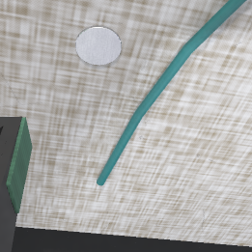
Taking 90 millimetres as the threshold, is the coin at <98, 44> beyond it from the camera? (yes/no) Yes.
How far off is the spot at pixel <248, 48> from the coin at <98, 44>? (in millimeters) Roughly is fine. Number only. 78
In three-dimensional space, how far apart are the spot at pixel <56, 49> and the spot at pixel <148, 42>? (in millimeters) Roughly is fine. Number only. 47
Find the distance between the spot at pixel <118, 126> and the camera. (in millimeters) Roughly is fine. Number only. 250
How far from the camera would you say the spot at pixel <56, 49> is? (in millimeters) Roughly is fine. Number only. 207
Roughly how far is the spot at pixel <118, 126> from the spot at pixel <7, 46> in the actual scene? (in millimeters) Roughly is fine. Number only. 82
